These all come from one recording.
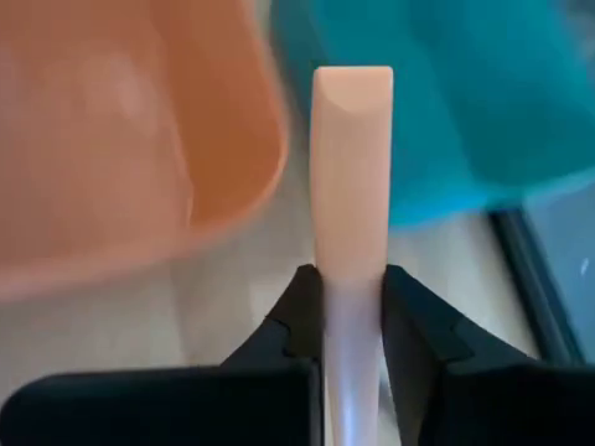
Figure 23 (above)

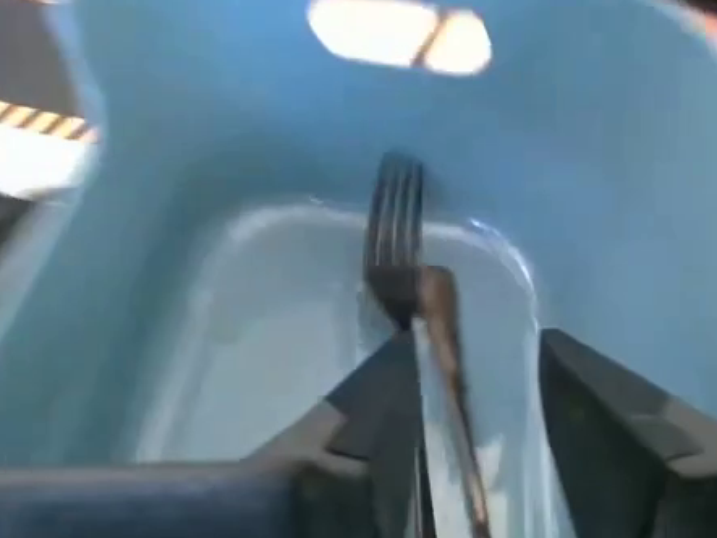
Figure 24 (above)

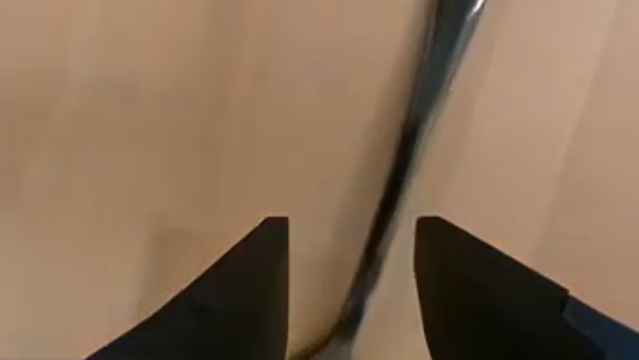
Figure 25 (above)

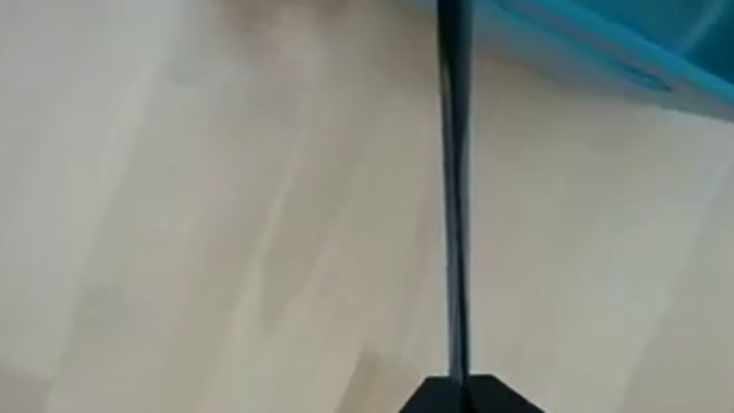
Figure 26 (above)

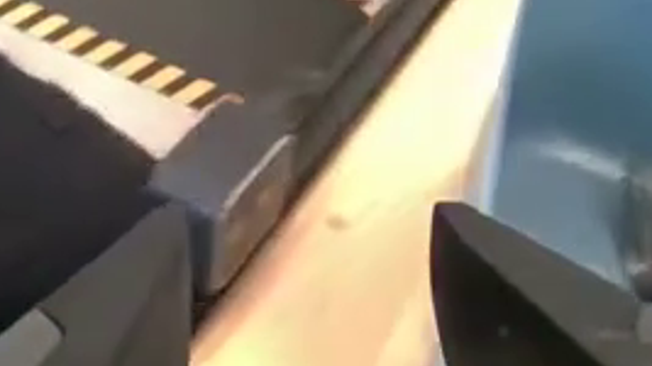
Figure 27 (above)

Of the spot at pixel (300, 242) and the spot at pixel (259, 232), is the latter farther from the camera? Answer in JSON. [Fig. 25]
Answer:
{"answer": false}
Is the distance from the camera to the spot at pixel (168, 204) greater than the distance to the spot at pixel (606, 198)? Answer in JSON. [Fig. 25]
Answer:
{"answer": false}
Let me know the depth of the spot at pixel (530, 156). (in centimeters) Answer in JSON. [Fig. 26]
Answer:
{"answer_cm": 24.5}
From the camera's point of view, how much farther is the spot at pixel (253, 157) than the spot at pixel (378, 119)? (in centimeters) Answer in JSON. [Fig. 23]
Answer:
{"answer_cm": 13.5}
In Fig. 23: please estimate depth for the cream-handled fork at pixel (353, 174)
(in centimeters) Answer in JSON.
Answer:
{"answer_cm": 8.5}
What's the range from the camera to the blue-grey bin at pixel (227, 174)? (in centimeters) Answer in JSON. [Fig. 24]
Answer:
{"answer_cm": 22.2}
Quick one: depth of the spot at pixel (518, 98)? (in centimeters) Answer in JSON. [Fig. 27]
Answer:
{"answer_cm": 32.3}
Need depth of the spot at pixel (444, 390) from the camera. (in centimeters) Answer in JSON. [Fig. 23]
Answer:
{"answer_cm": 6.1}
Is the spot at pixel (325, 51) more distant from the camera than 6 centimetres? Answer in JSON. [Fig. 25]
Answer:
{"answer": true}
